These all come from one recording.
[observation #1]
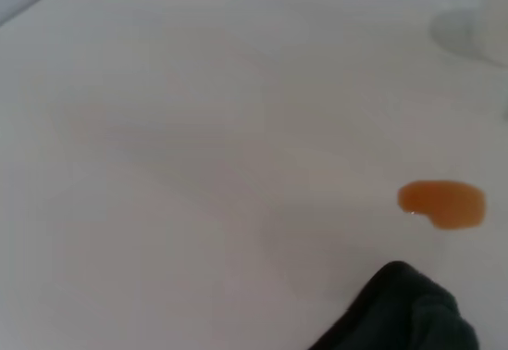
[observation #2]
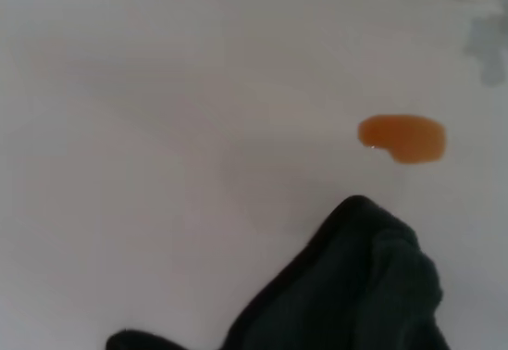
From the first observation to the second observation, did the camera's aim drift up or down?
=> down
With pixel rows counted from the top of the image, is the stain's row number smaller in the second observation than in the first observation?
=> yes
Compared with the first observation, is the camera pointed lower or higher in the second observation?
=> lower
